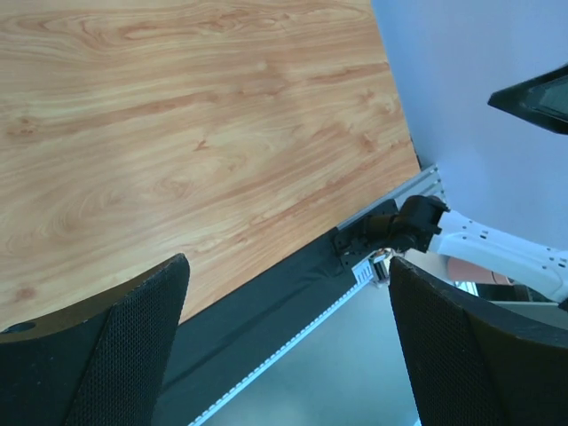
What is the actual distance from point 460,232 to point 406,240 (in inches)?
3.23

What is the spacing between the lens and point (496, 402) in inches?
2.81

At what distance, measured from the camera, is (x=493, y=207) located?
0.81m

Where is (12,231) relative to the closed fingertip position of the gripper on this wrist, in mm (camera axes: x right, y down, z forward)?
(-277, -5, 194)

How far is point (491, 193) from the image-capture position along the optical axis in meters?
0.80

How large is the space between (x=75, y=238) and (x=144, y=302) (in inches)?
13.15

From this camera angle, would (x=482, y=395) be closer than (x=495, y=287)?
Yes

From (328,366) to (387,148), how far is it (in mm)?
453

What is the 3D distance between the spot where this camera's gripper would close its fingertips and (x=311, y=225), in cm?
44.5

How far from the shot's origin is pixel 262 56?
1.811ft

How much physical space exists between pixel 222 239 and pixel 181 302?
35.0cm

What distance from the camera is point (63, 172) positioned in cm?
37.4

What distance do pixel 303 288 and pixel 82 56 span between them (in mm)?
434

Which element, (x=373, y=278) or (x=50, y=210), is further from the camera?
(x=373, y=278)

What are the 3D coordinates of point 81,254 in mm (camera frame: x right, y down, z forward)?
(-230, 43, 378)

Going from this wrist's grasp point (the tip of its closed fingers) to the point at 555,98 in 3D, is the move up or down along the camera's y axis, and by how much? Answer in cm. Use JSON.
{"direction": "up", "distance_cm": 11.0}

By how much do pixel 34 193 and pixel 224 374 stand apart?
1.046 feet

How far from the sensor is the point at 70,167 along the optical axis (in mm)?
378

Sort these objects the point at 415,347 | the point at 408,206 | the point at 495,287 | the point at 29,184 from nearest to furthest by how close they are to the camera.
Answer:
1. the point at 415,347
2. the point at 29,184
3. the point at 408,206
4. the point at 495,287

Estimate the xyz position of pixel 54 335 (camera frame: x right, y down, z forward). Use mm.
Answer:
(-45, 23, 65)

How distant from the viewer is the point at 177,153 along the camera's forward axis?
0.46 meters

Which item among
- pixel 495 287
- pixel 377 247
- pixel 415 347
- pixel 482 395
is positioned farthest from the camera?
pixel 495 287

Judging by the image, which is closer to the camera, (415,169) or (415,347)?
(415,347)

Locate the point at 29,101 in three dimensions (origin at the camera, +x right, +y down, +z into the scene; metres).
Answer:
(-0.274, -0.120, 0.359)

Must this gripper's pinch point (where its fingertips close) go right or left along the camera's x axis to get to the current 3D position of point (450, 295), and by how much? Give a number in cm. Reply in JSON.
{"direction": "right", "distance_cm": 4.8}

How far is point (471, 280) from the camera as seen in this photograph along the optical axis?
816 millimetres

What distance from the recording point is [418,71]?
790mm
